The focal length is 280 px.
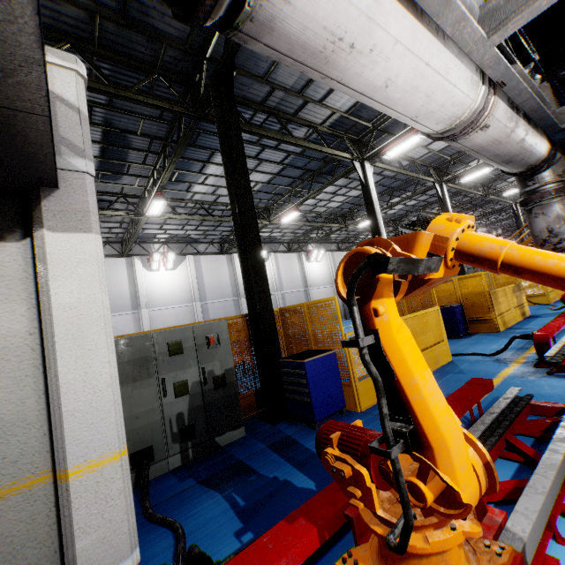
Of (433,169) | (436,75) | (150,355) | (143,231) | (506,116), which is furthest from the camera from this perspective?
(143,231)

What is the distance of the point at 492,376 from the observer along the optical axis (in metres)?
5.95

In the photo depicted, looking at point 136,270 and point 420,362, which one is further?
point 136,270

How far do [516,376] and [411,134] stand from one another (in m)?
8.92

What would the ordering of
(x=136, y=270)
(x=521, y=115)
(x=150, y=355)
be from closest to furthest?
(x=521, y=115) → (x=150, y=355) → (x=136, y=270)

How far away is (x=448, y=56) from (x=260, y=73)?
854 centimetres

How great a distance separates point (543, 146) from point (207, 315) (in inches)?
868

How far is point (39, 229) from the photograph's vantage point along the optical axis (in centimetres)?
279

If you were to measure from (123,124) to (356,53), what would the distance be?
1070 cm

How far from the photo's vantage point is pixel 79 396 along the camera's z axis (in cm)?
269

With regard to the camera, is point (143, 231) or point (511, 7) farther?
point (143, 231)

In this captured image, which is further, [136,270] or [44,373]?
[136,270]

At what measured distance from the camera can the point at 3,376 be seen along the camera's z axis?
2.57m

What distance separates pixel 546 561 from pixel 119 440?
3602 mm

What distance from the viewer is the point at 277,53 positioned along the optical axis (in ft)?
4.10

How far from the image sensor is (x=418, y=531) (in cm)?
159

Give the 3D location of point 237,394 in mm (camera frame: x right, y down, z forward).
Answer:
(-854, 2099, 5309)

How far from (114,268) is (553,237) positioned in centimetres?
2200

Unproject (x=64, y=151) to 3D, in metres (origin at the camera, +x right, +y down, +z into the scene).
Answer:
(-2.32, -1.39, 3.00)

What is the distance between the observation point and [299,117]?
10.6 meters

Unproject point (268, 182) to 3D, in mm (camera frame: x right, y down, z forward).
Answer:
(-737, -5395, 15211)

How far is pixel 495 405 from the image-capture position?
149 inches

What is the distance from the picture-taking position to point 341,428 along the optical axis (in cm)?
201
